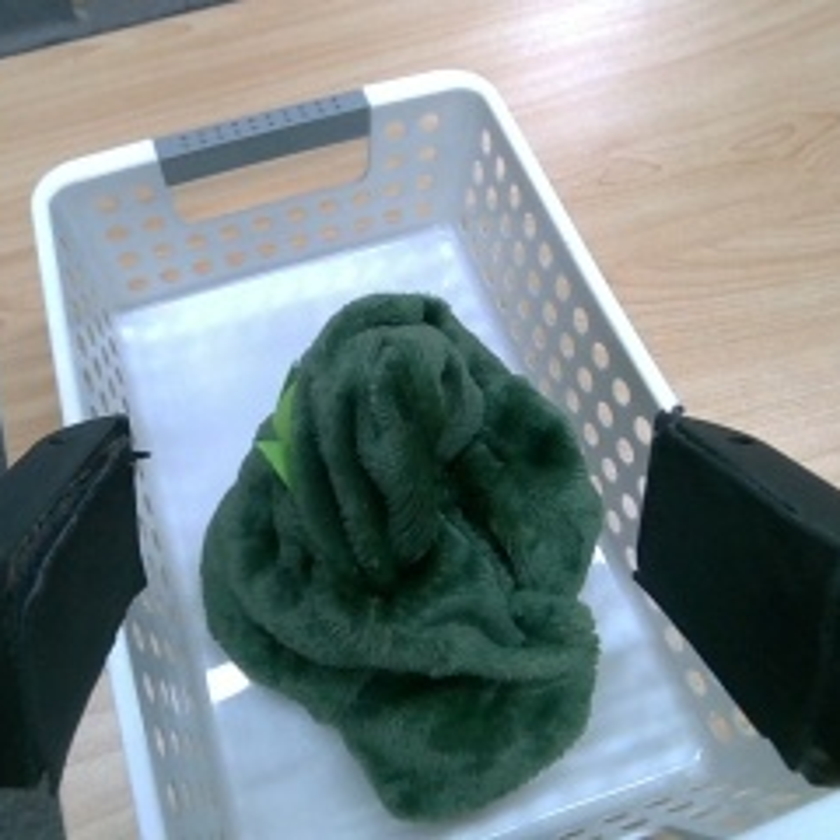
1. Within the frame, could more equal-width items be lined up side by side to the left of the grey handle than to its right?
no
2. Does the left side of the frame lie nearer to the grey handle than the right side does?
yes
